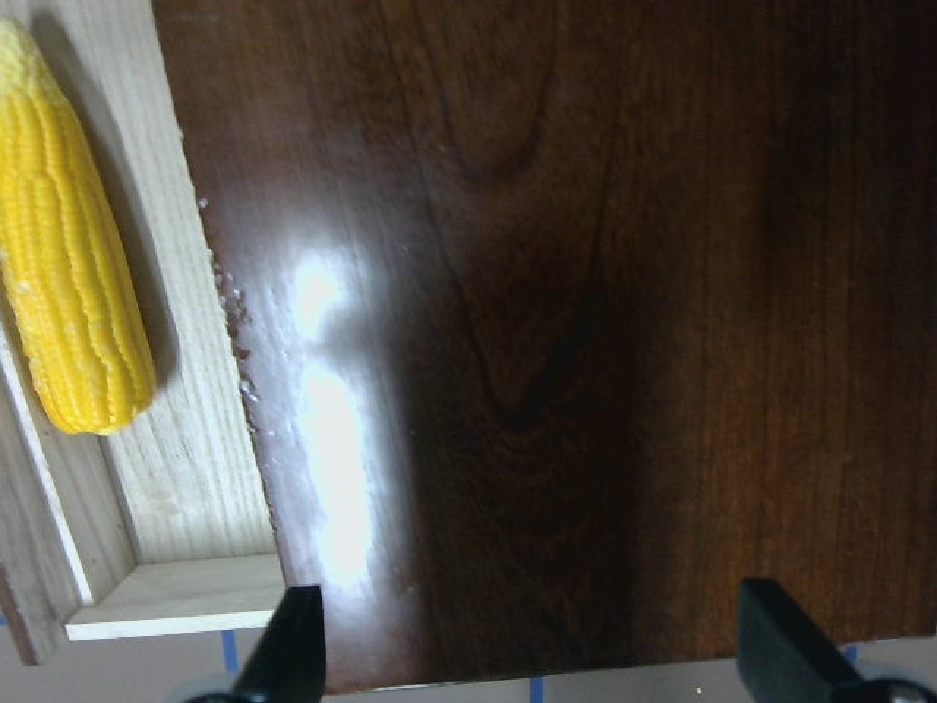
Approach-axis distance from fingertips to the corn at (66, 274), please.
approx. 13.9 centimeters
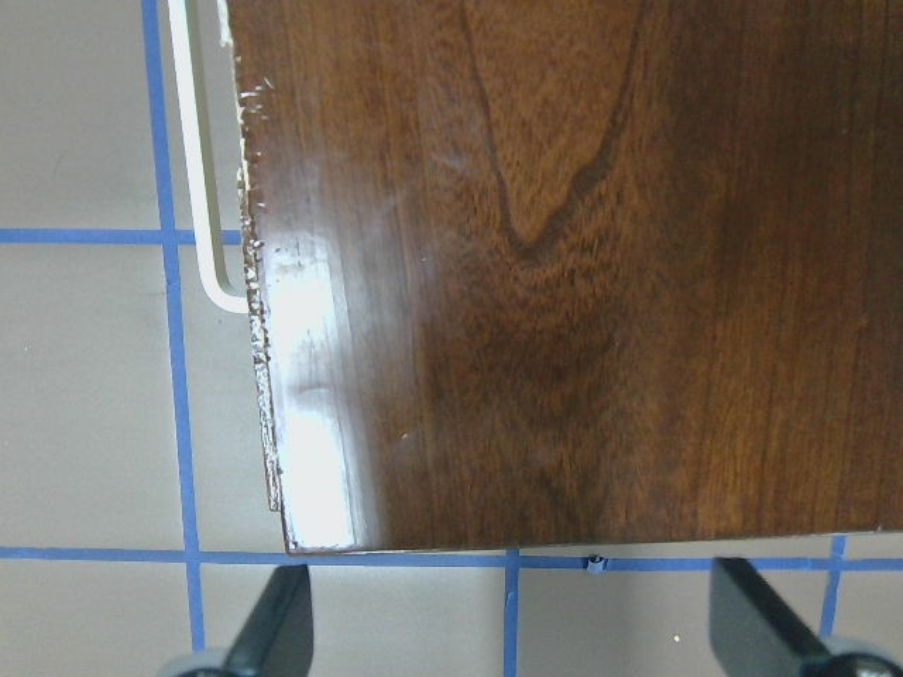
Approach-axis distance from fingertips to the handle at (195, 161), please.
approx. 14.0 centimeters
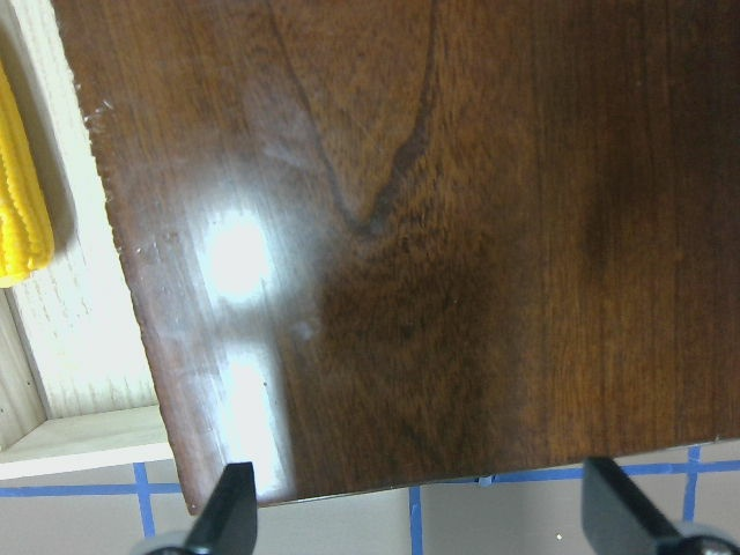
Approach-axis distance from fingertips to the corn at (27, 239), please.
approx. 13.4 centimeters
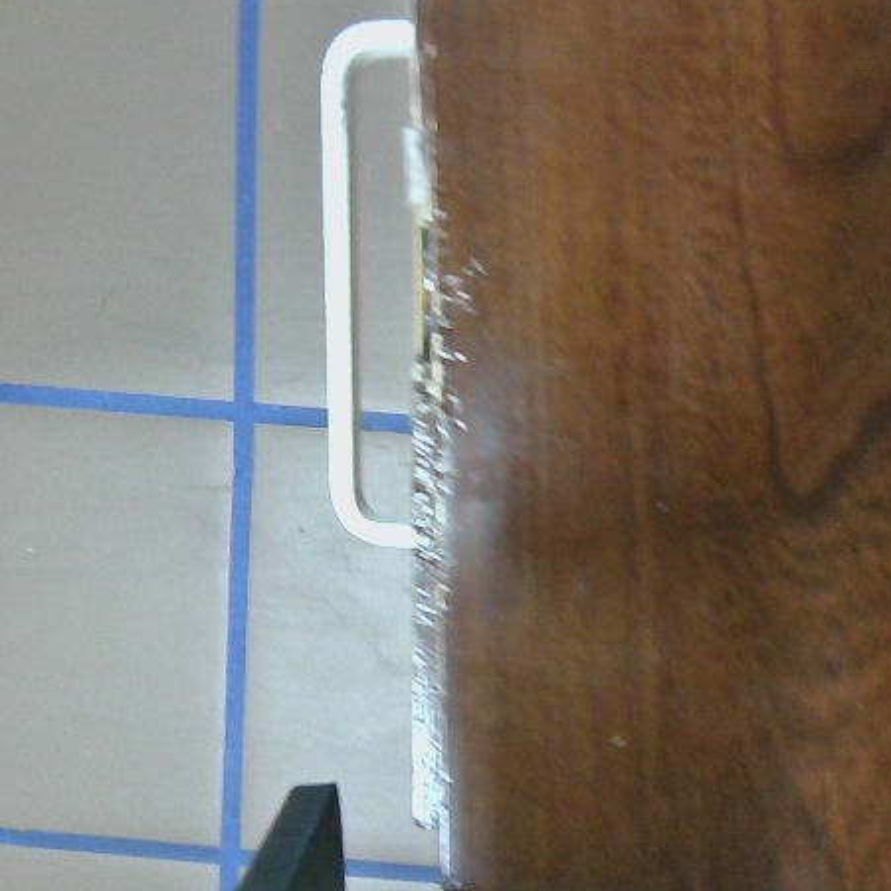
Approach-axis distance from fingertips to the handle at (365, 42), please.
approx. 15.1 centimeters
